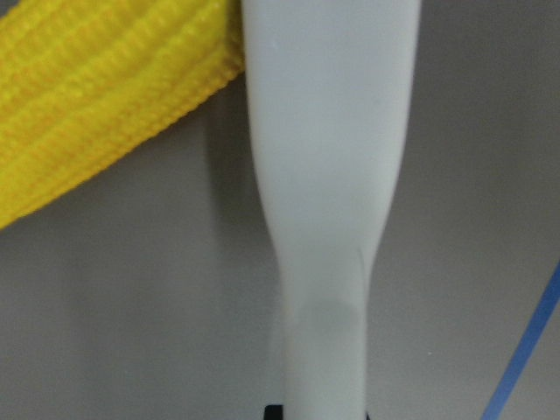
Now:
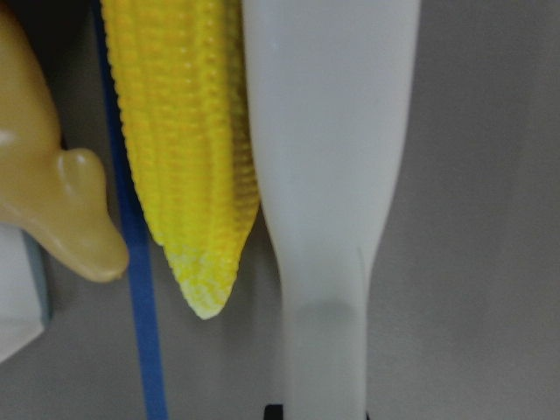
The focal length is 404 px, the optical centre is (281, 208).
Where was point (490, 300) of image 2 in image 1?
[97, 321]
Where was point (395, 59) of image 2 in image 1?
moved
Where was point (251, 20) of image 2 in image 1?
moved
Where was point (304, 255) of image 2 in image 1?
moved
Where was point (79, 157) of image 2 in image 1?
out of view
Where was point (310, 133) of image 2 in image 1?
moved
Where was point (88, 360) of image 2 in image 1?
out of view
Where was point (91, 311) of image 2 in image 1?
out of view
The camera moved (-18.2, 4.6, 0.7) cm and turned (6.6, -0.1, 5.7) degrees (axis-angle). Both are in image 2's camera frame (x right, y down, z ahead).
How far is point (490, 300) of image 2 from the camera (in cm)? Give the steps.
In image 1: (97, 321)
Lens distortion: small
With the camera's turn undone = (97, 321) rotated by (-6.6, 0.1, -5.7) degrees = (105, 392)
Shift in x = 105 - 490 = -385 px
Pixels from centre = 105 - 281 = -176 px
Depth = (focal length × move right - pixels from centre × move ahead) / shift = (404 × (-18.2) - (-176) × 0.7) / (-385) = (-7352.8 - (-123.2)) / (-385) = -7229.6 / (-385) = 18.8 cm
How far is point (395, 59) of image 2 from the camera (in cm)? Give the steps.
In image 1: it moved, so can't triangulate
Depth ≈ 10.2 cm
